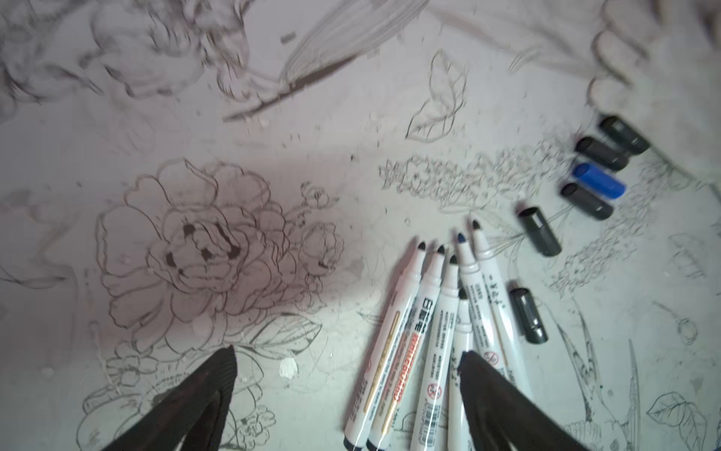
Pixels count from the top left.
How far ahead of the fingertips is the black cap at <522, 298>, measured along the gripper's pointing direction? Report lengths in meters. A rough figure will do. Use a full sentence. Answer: Looking down the gripper's axis, the fingertips are behind the black cap at <522, 298> by 0.08m.
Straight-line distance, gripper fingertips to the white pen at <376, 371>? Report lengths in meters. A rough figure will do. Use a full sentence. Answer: From the fingertips, the distance to the white pen at <376, 371> comes to 0.08m.
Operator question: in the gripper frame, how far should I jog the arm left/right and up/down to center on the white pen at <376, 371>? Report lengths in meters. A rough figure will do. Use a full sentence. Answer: In the tool frame, pointing the fingers straight at the white pen at <376, 371> calls for a shift of 0.02m to the right and 0.07m down.
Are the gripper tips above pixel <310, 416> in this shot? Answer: Yes.
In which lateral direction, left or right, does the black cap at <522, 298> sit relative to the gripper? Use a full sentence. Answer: Compared with the jaws, the black cap at <522, 298> is off to the right.
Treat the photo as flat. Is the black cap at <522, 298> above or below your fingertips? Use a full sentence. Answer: In the photo, the black cap at <522, 298> is above the fingertips.
